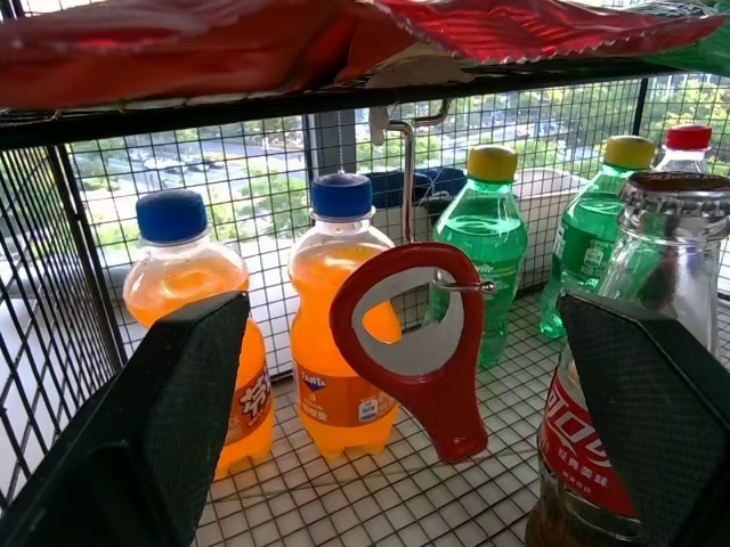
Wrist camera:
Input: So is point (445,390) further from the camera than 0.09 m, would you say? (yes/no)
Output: yes
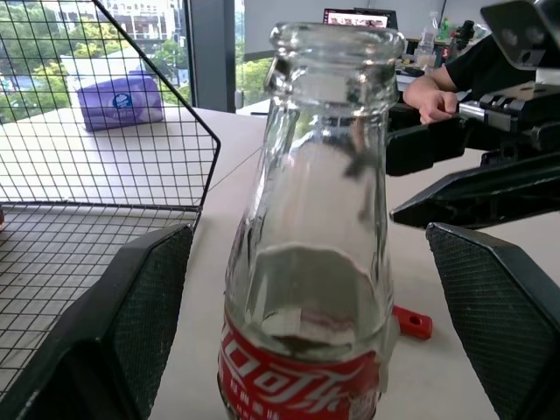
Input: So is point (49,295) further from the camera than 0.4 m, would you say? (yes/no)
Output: no
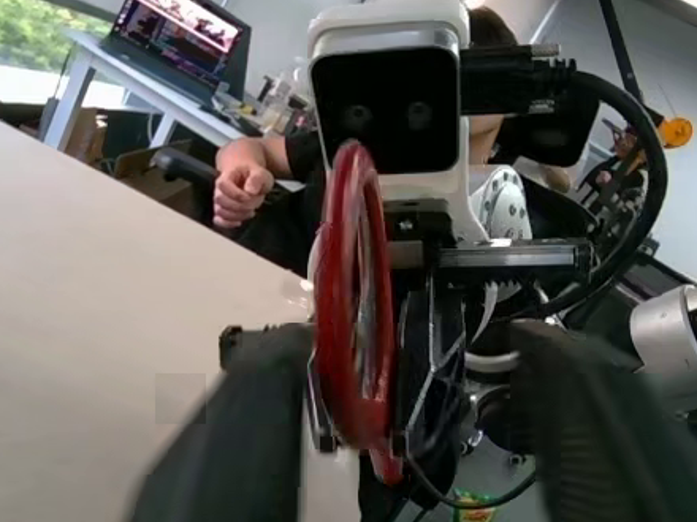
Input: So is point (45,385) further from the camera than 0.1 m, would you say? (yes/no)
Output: yes
